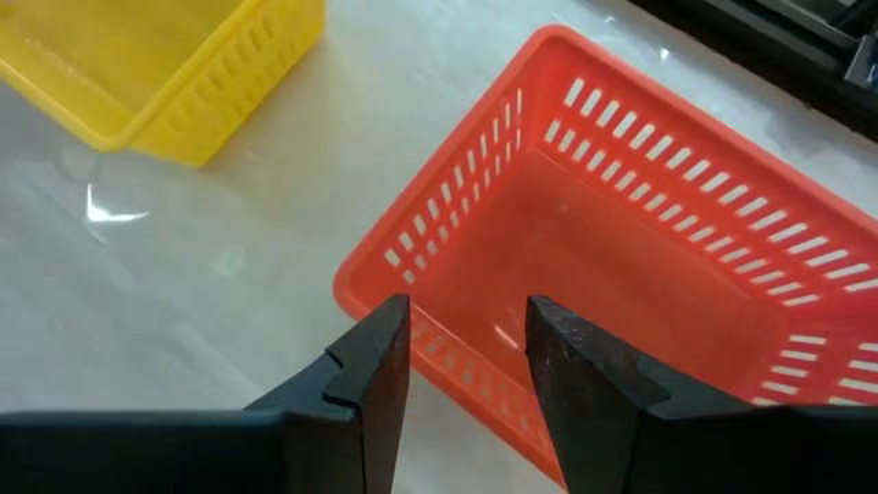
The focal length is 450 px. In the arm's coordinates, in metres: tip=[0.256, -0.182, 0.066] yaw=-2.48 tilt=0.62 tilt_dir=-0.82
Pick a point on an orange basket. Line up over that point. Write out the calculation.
Orange basket: pixel (618, 247)
Spot straight below the gripper: (474, 337)
Gap right in the image ≈ 0.058 m
Gap up in the image ≈ 0.036 m
Image right, in the arm's axes = (cos(yaw), sin(yaw)) = (cos(-2.48), sin(-2.48)) = (-0.789, -0.614)
Image up, in the arm's axes = (-sin(yaw), cos(yaw)) = (0.614, -0.789)
Move = gap right × image right + gap up × image up = 0.058 × (-0.789, -0.614) + 0.036 × (0.614, -0.789) = (-0.024, -0.064) m
Goal = tip + move = (0.256, -0.182) + (-0.024, -0.064) = (0.232, -0.246) m
Distance to move = √((-0.024)² + (-0.064)²) = 0.068 m
Lined up already (within 0.02 m)? 0.068 ≥ 0.02, so no
